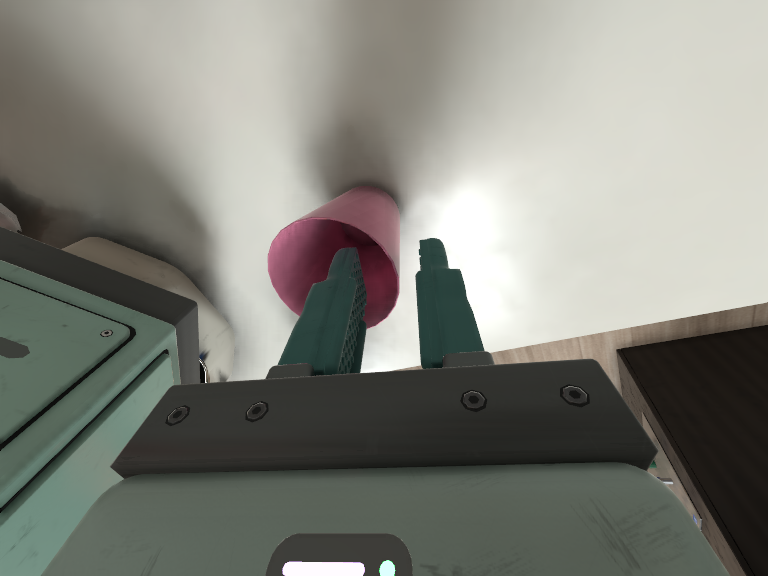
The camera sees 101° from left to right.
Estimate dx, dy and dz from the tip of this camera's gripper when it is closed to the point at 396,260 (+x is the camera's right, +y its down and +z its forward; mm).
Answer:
(2, -4, -5)

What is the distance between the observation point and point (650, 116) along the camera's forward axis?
0.158 metres

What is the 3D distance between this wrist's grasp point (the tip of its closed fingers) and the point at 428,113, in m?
0.093

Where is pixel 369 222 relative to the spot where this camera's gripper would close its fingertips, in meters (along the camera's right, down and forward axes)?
(-0.010, -0.021, -0.009)

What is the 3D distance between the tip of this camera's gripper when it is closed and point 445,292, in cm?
5.2

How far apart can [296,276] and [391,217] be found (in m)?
0.063

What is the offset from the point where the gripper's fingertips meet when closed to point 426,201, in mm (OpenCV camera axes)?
(24, -46, 50)

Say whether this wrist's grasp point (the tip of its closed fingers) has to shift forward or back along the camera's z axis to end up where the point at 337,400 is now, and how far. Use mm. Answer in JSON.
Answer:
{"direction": "back", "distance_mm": 90}

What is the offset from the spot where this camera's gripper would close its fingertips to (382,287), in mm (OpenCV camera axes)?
(-5, 9, 30)

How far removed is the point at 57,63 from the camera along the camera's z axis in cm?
19.6

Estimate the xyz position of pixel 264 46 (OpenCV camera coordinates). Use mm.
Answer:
(-65, -131, 171)

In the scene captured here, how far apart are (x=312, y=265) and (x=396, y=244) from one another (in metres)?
0.057

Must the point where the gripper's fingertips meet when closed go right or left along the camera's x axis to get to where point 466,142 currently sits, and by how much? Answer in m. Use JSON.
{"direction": "right", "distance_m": 0.043}

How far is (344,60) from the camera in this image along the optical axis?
0.168 meters

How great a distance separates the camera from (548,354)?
1357 mm

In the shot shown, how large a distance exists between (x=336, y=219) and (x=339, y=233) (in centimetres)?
8.8

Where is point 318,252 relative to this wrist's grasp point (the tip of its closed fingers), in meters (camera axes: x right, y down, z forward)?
(-0.045, -0.013, 0.043)

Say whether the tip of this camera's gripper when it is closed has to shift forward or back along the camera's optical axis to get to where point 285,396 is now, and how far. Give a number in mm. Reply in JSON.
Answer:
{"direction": "back", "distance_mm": 87}

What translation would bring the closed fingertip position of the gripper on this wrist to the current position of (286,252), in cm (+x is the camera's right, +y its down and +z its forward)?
(-5.5, -0.9, 1.2)

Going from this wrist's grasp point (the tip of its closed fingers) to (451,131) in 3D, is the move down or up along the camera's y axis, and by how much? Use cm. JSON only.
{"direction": "up", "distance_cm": 7.9}
